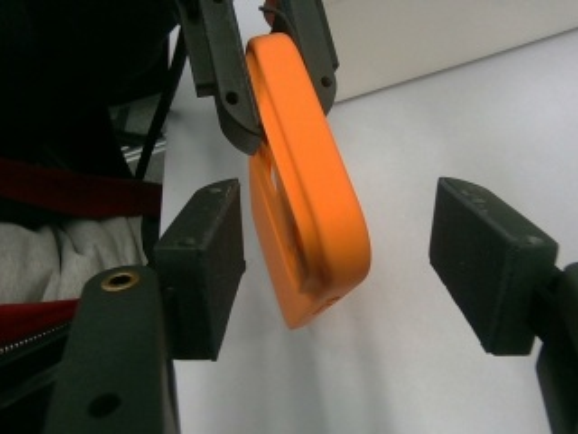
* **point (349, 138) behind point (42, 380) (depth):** 23.8 cm
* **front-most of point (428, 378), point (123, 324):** Point (123, 324)
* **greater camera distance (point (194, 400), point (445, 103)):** Point (445, 103)
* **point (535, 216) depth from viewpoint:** 23.1 cm
